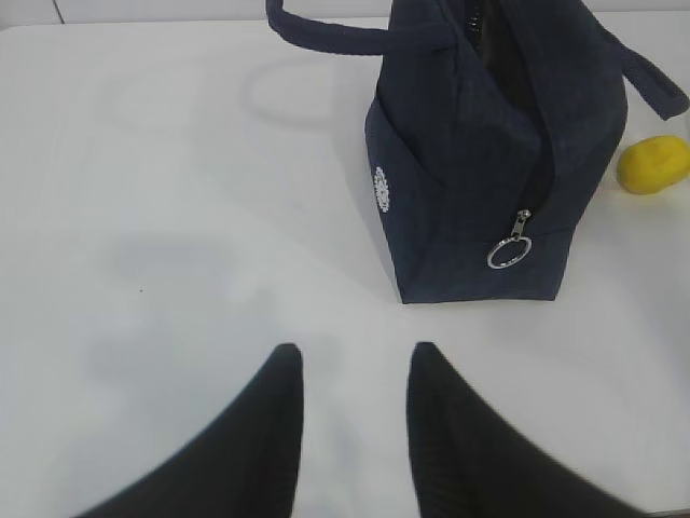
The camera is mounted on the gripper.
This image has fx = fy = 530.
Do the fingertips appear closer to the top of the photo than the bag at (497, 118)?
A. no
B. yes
A. no

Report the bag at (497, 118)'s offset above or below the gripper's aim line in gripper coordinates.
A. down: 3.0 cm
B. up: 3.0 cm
B. up: 3.0 cm

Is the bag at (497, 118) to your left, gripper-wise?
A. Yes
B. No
B. No

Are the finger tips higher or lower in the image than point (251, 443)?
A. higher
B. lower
A. higher

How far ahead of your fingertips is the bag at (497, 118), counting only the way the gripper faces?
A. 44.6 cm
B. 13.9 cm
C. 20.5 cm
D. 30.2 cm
C. 20.5 cm

